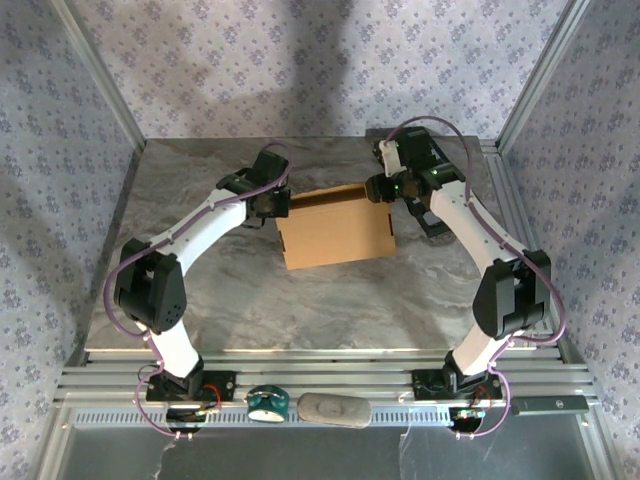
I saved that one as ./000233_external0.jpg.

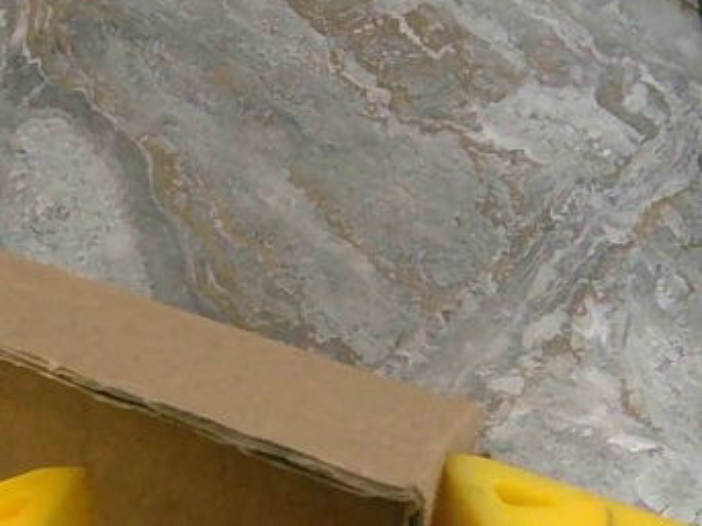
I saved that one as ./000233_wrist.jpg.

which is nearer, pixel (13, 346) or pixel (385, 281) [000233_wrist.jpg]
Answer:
Pixel (13, 346) is closer to the camera.
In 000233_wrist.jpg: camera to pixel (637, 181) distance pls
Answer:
I'd estimate 29.2 cm.
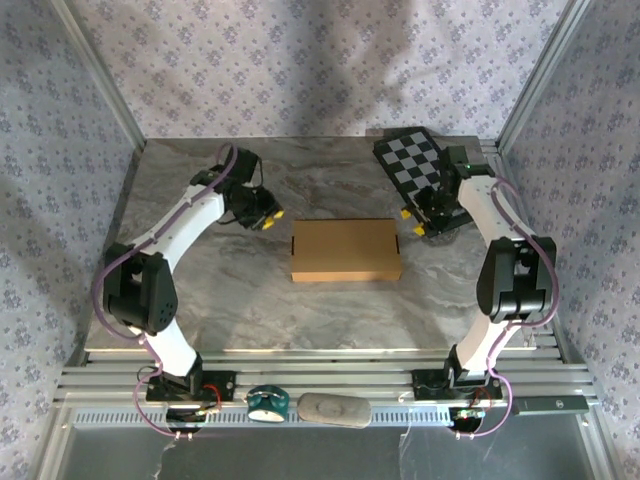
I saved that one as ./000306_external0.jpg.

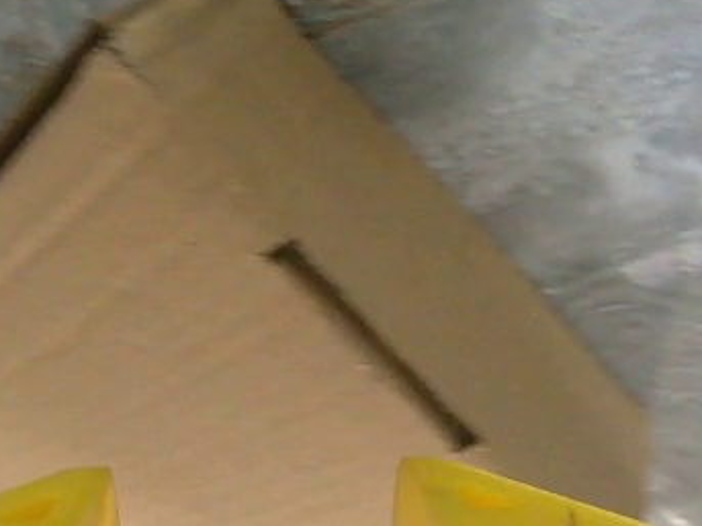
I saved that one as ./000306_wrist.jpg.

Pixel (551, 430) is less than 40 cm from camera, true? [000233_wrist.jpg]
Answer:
yes
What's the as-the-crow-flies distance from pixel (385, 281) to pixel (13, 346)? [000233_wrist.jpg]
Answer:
They're about 20.3 cm apart.
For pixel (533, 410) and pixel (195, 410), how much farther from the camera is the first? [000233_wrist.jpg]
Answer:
Roughly 19.3 cm.
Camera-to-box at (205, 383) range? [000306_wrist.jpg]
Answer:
The camera is 18.3 cm from the box at (205, 383).
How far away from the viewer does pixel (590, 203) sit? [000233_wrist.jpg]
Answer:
About 29.1 cm.
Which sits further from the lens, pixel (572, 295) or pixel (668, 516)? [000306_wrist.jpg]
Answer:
Pixel (668, 516) is the more distant one.
